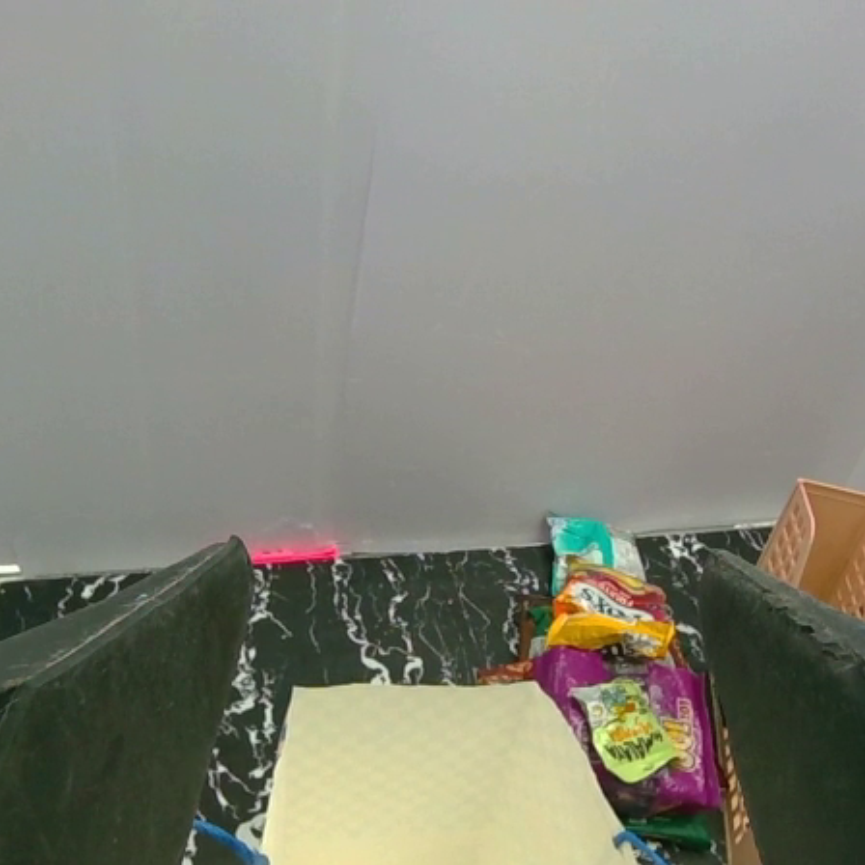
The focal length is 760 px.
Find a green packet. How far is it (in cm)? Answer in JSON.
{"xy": [634, 744], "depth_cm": 67.9}
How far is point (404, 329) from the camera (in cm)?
83.3
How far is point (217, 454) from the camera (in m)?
0.850
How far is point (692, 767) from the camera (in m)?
0.691
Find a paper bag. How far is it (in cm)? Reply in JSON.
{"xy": [437, 806], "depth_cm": 53.9}
